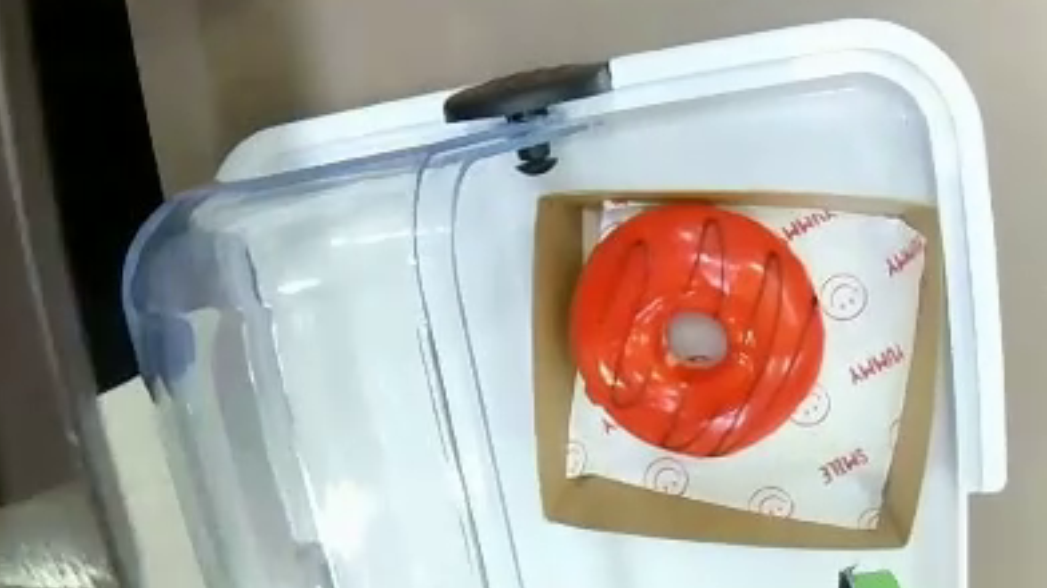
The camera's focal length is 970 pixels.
Question: For the red donut near (698, 322), is its width over 6 cm?
A) Yes
B) No
Answer: A

